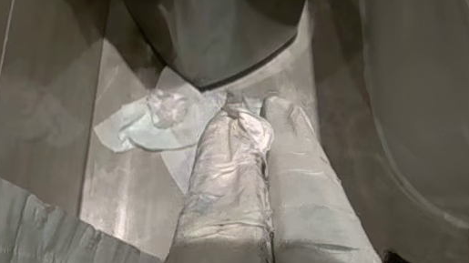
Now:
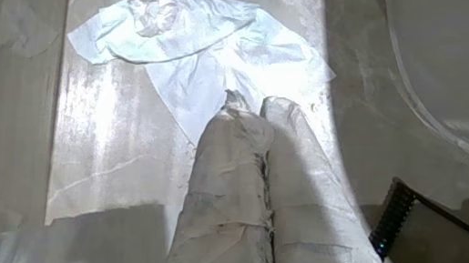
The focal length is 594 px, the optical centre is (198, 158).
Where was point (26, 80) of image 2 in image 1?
[59, 159]
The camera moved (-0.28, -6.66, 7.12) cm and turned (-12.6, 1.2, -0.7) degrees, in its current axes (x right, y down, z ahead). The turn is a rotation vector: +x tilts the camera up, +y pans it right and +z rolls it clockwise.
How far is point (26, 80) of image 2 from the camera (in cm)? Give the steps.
Same point in image 1: (59, 159)
Lens distortion: small
Corrected for the turn = (59, 159) rotated by (12.6, -1.2, 0.7) degrees = (43, 24)
Disparity in y = 24 − 80 = -56 px
Pixels from centre = 24 − 158 = -134 px
Depth = (focal length × move down − pixels from centre × move ahead) / disparity = (594 × (-6.66) − (-134) × 7.12) / (-56) = (-3956.04 − (-954.08)) / (-56) = -3001.96 / (-56) = 53.6 cm
